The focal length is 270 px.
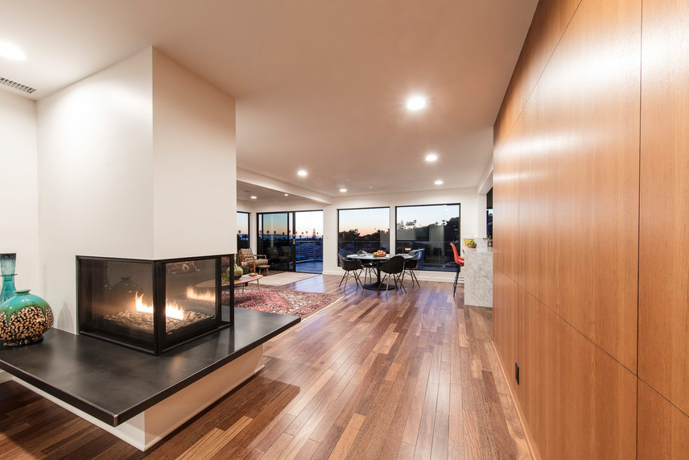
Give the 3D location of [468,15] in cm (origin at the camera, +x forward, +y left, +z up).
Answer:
(171, -73, 127)

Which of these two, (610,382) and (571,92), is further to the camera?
(571,92)

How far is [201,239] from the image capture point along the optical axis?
2.16m

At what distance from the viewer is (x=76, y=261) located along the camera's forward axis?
86.6 inches

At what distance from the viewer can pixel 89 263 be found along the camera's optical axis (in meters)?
2.16

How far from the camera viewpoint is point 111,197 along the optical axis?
1.98 meters

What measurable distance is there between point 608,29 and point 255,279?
5.70m

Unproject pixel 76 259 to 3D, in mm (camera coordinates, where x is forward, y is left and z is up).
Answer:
(2200, 2209, -252)

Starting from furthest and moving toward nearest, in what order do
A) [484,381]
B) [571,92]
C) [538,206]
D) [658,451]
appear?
1. [484,381]
2. [538,206]
3. [571,92]
4. [658,451]

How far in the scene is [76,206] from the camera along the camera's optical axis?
2187 mm

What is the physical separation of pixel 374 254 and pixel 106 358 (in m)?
5.87

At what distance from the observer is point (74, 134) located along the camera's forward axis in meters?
2.23

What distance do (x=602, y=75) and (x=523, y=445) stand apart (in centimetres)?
200

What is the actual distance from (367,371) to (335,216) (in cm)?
689

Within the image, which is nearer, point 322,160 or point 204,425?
point 204,425

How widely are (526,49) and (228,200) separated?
8.16ft

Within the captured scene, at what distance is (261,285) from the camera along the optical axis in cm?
701

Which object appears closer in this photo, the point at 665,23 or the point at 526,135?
the point at 665,23

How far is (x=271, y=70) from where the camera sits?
2.21 metres

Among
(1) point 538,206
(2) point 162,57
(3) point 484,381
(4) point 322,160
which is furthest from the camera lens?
(4) point 322,160

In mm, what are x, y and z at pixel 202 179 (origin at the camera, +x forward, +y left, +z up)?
(2181, 1139, 397)

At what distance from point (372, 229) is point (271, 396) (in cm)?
705

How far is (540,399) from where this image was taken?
4.99ft
